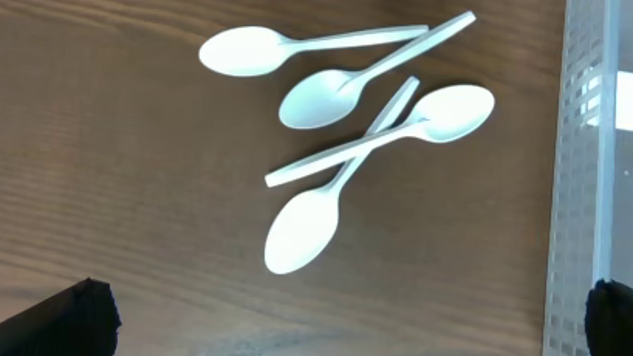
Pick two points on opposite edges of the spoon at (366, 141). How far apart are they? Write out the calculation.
Actual span ≈ 16.7 cm
Edges: (268, 174), (493, 99)
Apparent span = √((493 − 268)² + (174 − 99)²) = 237 px
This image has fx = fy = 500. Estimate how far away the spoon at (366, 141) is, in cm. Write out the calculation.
Distance = focal length × actual span ÷ apparent span = 500 × 16.7 ÷ 237 = 35.2 cm
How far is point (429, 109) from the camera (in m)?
0.360
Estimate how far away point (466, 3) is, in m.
0.387
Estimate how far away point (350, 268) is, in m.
0.339
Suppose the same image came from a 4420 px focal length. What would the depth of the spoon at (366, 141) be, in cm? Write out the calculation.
Distance = focal length × actual span ÷ apparent span = 4420 × 16.7 ÷ 237 = 311.5 cm
